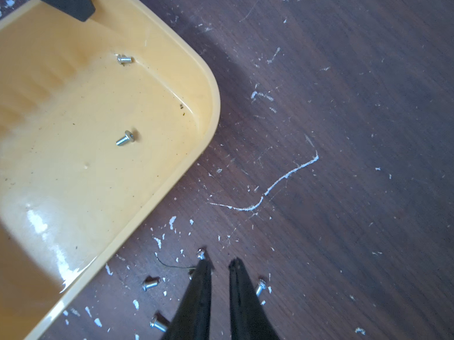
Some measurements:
- Would you say the small silver screw @ (156,323) is left or right of the gripper?
A) right
B) left
- B
- Vertically, in the gripper's view, how far is the small silver screw @ (156,323) from the jaws' center line?
A) 12.2 cm up
B) 12.2 cm down
- B
- How far should the end effector advance along its axis to be level with the small silver screw @ (156,323)?
A) 3.9 cm
B) 6.3 cm
- A
